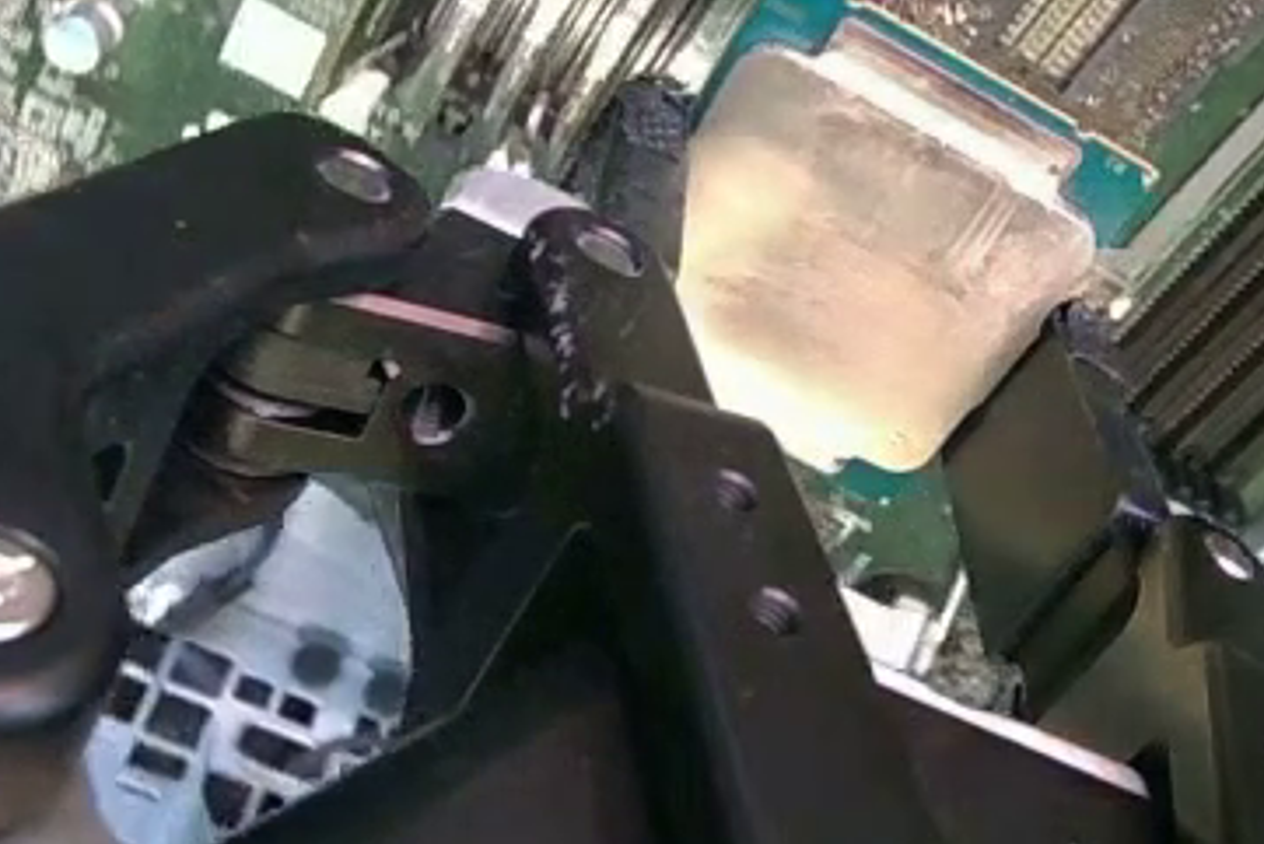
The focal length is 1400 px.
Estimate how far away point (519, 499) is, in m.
0.110
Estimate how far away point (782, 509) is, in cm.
8.8
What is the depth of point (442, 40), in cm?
20.0
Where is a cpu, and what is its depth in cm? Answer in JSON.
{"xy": [884, 271], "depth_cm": 14.7}
